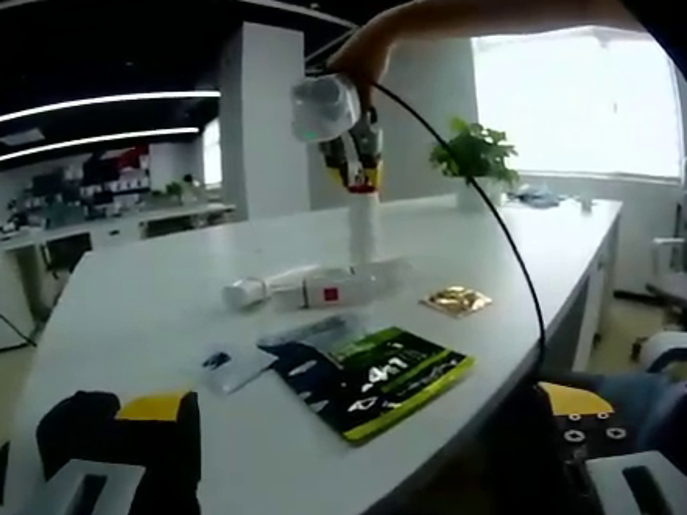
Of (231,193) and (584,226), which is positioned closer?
(584,226)

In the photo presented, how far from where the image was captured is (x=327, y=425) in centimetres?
18.6

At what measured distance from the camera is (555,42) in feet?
5.676

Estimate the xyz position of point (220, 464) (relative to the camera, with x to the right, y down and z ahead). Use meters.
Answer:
(-0.070, 0.117, 0.150)

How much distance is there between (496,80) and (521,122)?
0.421 meters

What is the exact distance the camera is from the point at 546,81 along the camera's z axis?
1.901 meters

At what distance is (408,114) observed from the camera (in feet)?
9.417

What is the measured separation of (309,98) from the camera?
316 mm

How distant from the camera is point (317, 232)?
88.0cm

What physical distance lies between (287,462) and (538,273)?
1.379 ft

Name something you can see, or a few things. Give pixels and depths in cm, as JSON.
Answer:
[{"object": "potted plant", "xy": [474, 154], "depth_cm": 110.7}, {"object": "table", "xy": [158, 318], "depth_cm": 35.7}]

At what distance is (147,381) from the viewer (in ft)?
0.741

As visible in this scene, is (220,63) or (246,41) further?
(220,63)

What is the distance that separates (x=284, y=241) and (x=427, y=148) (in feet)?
7.857

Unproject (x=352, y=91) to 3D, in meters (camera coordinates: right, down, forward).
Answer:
(0.009, -0.187, 0.339)

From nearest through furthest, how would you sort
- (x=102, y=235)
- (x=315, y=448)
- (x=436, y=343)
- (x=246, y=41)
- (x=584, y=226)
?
1. (x=315, y=448)
2. (x=436, y=343)
3. (x=584, y=226)
4. (x=102, y=235)
5. (x=246, y=41)

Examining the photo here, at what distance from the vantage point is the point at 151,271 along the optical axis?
57.7 cm

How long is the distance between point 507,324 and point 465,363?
0.091m
